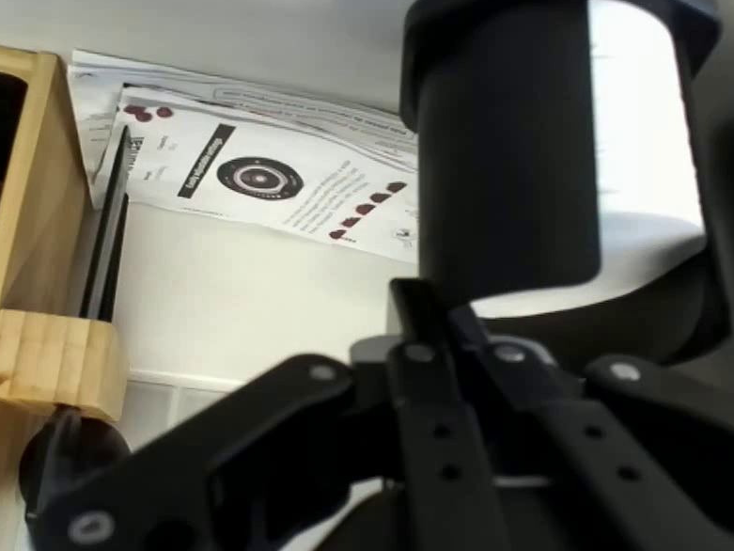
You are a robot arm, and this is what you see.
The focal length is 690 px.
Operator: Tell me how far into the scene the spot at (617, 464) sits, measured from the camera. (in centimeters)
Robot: 9.4 centimeters.
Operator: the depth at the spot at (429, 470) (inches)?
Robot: 3.5 inches.
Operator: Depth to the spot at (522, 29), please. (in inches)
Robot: 6.5 inches.
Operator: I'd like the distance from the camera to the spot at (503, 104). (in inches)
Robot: 6.4 inches.
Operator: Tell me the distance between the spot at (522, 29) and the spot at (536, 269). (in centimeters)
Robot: 6.0 centimeters.
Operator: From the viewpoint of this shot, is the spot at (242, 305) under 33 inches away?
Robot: Yep.
